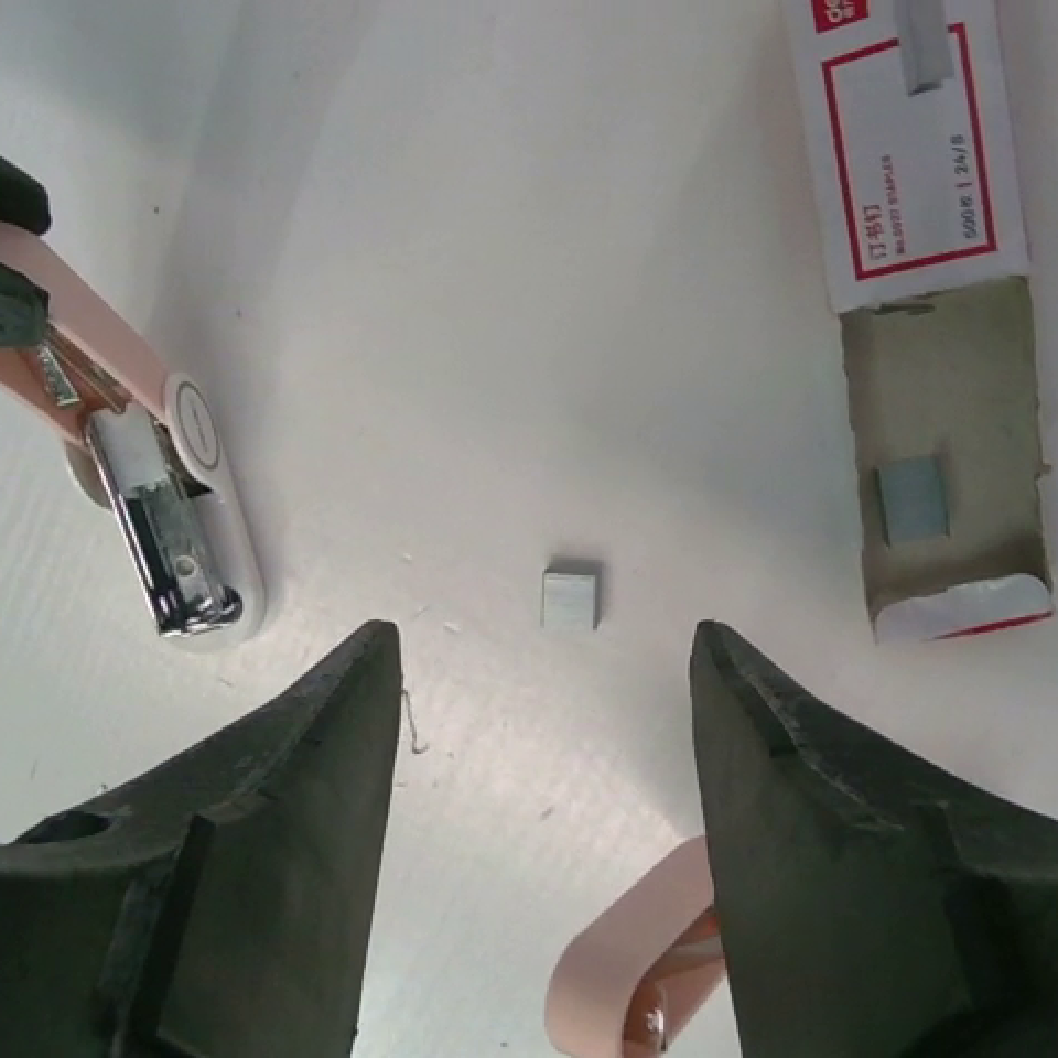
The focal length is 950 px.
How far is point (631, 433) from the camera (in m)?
0.212
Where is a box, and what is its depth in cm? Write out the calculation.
Position in the image: (895, 56)
Edges: (842, 322), (1028, 297)
Size in the image = √((1028 - 842)² + (322 - 297)²) = 188 px
True size ≈ 3.6 cm
Distance from the camera = focal length · true size / size in the image = 950 · 3.6 / 188 = 18.2 cm
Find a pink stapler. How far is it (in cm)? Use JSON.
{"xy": [124, 408], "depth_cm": 20.3}
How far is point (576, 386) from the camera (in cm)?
21.3
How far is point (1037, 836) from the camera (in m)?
0.071
